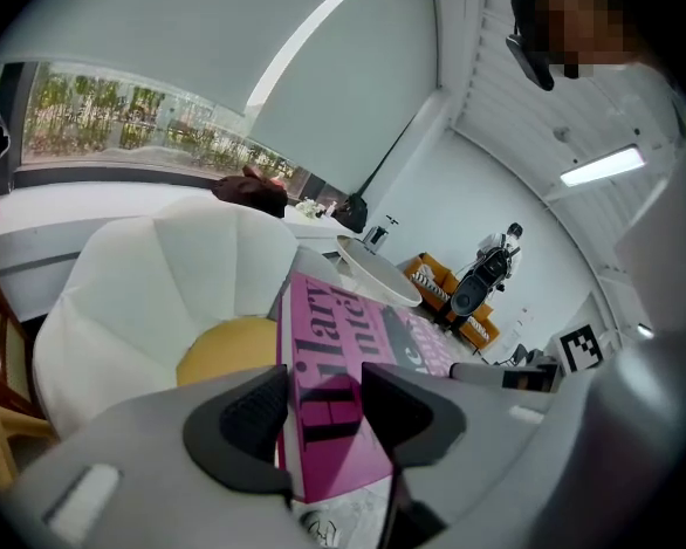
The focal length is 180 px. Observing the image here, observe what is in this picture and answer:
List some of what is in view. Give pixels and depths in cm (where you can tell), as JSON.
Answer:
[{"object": "sofa", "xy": [157, 299]}, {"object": "book", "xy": [349, 411], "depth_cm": 9.7}]

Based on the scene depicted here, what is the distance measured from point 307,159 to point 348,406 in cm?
117.0

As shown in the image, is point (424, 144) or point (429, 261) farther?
point (429, 261)

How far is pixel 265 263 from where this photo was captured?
525 millimetres

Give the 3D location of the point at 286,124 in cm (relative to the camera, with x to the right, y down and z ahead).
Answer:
(-24.4, -69.8, 64.6)

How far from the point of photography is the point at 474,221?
2547 millimetres

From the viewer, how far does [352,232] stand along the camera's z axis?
1.982 meters

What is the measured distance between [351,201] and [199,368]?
76.31 inches

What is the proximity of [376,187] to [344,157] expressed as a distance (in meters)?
0.878

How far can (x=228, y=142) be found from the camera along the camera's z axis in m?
0.623

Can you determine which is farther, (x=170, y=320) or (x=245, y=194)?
(x=245, y=194)

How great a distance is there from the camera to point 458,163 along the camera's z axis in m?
2.419

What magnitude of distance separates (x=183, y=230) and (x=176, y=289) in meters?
0.149

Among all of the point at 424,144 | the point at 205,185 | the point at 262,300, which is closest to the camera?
the point at 262,300

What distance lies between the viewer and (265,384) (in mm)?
76

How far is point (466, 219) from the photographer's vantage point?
258.3 cm

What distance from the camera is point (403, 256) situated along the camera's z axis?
3051mm

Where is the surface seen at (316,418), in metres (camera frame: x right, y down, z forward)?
(-0.014, 0.085, 0.085)
